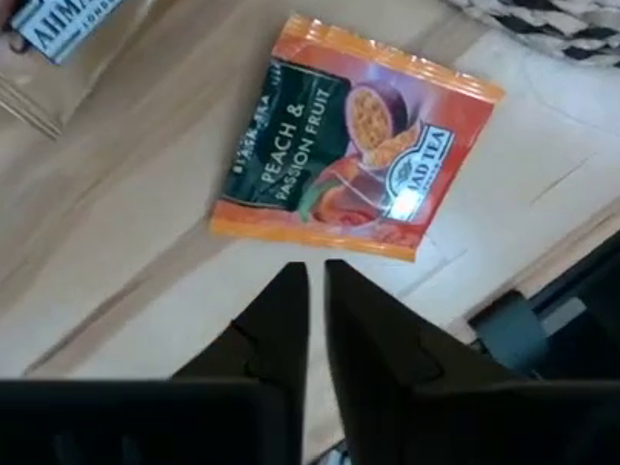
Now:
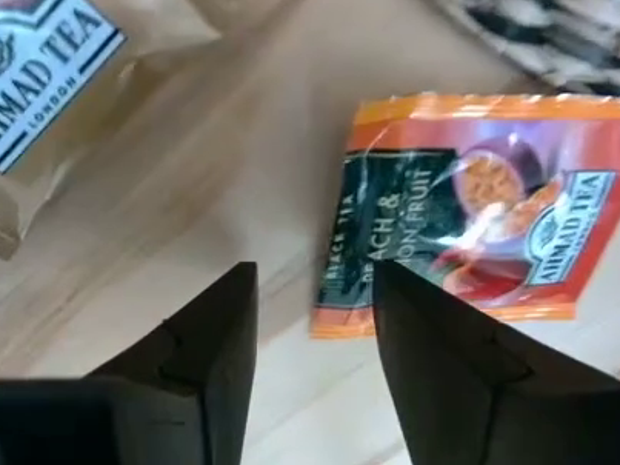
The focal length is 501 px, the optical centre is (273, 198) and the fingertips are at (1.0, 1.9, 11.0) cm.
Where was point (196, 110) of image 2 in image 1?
[207, 21]
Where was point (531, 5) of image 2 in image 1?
out of view
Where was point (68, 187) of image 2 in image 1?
[102, 85]
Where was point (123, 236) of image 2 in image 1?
[140, 131]
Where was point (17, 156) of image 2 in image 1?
[70, 51]
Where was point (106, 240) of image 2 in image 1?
[127, 134]
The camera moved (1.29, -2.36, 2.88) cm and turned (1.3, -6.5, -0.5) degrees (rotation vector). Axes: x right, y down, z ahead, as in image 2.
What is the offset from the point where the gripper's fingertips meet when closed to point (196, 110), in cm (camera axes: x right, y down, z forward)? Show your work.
Match in image 1: (207, 21)
Lens distortion: small
With the camera's turn undone = (207, 21) rotated by (-1.3, 6.5, 0.5) degrees = (266, 35)
Parallax in y = 35 - 110 = -75 px
Pixels from centre = 35 - 198 = -163 px
Depth = (focal length · move down - pixels from centre · move ahead) / parallax = (501 · (-2.36) - (-163) · 2.88) / (-75) = (-1182.36 - (-469.44)) / (-75) = -712.92 / (-75) = 9.5 cm
Right of the camera = (x - centre x) · depth / focal length = (196 - 273) · 9.5 / 501 = -1.5 cm
Down from the camera = (y - centre y) · depth / focal length = (110 - 198) · 9.5 / 501 = -1.7 cm
From the fingertips = (right, down, depth) - fingertips = (-1.5, -1.7, 9.5) - (1.0, 1.9, 11.0) = (-2.5, -3.6, -1.5) cm
Between the fingers? no
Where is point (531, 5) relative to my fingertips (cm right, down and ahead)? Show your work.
Match in image 1: out of view, so can't triangulate
Estimated depth ≈ 9.3 cm
Right of the camera = (x - centre x) · depth / focal length = (531 - 273) · 9.3 / 501 = 4.8 cm
Down from the camera = (y - centre y) · depth / focal length = (5 - 198) · 9.3 / 501 = -3.6 cm
From the fingertips = (right, down, depth) - fingertips = (4.8, -3.6, 9.3) - (1.0, 1.9, 11.0) = (3.8, -5.5, -1.7) cm
Between the fingers? no
